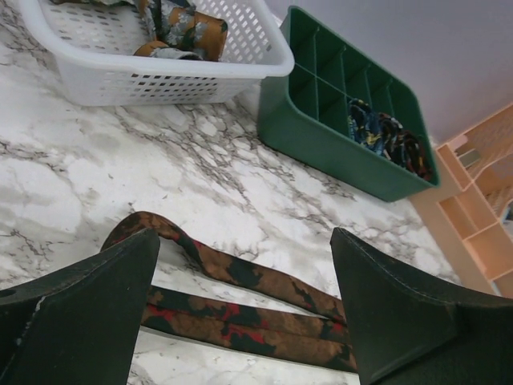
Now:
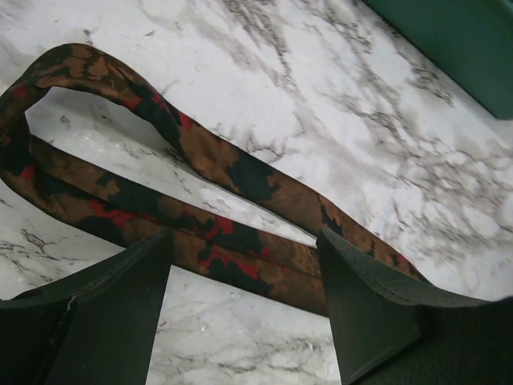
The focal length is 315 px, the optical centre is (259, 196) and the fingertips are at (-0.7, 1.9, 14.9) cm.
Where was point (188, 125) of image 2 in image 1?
[199, 246]
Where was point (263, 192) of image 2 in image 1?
[252, 280]
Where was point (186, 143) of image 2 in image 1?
[201, 257]
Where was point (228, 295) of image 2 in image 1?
[246, 362]
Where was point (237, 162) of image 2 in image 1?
[232, 264]
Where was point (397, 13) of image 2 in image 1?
[303, 155]
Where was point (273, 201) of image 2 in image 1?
[261, 285]
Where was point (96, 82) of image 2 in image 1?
[158, 229]
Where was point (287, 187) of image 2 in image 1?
[267, 274]
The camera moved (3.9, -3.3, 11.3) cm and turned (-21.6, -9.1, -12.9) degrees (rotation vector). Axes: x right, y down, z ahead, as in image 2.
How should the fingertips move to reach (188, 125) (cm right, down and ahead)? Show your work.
Match in image 1: (199, 246)
Lens distortion: small
With the camera's turn undone = (199, 246) rotated by (21.6, 9.1, 12.9) degrees = (253, 117)
Shift in x = 253 − 188 = 65 px
Pixels from centre = 253 − 259 = -6 px
Depth = (focal length × move right − pixels from centre × move ahead) ÷ shift = (315 × 3.9 − (-6) × 11.3) ÷ 65 = (1228.5 − (-67.8)) ÷ 65 = 1296.3 ÷ 65 = 19.9 cm
Right of the camera = (x − centre x) × depth ÷ focal length = (188 − 259) × 19.9 ÷ 315 = -4.5 cm
Down from the camera = (y − centre y) × depth ÷ focal length = (125 − 196) × 19.9 ÷ 315 = -4.5 cm
Offset = (right, down, depth) − fingertips = (-4.5, -4.5, 19.9) − (-0.7, 1.9, 14.9) = (-3.8, -6.4, 5.0) cm
Between the fingers? no
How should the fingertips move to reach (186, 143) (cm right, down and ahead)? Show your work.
Match in image 1: (201, 257)
Lens distortion: small
With the camera's turn undone = (201, 257) rotated by (21.6, 9.1, 12.9) degrees = (253, 129)
Shift in x = 253 − 186 = 67 px
Pixels from centre = 253 − 259 = -6 px
Depth = (focal length × move right − pixels from centre × move ahead) ÷ shift = (315 × 3.9 − (-6) × 11.3) ÷ 67 = (1228.5 − (-67.8)) ÷ 67 = 1296.3 ÷ 67 = 19.3 cm
Right of the camera = (x − centre x) × depth ÷ focal length = (186 − 259) × 19.3 ÷ 315 = -4.5 cm
Down from the camera = (y − centre y) × depth ÷ focal length = (143 − 196) × 19.3 ÷ 315 = -3.2 cm
Offset = (right, down, depth) − fingertips = (-4.5, -3.2, 19.3) − (-0.7, 1.9, 14.9) = (-3.8, -5.1, 4.4) cm
Between the fingers? no
